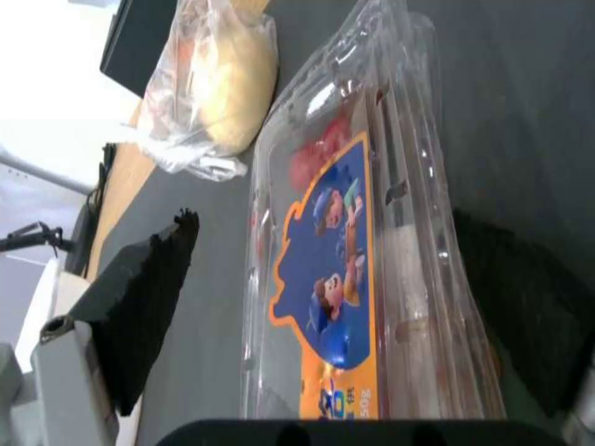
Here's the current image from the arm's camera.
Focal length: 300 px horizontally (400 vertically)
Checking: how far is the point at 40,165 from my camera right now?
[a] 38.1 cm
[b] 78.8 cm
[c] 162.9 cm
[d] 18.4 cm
b
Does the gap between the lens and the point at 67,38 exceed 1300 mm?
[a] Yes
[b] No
b
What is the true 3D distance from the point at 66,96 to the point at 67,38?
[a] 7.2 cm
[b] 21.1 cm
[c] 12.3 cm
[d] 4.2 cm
c
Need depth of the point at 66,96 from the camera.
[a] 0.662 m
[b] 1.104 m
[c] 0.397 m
a
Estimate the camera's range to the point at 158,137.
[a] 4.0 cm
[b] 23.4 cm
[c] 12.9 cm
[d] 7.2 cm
b
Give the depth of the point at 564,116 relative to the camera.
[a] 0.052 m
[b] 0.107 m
b
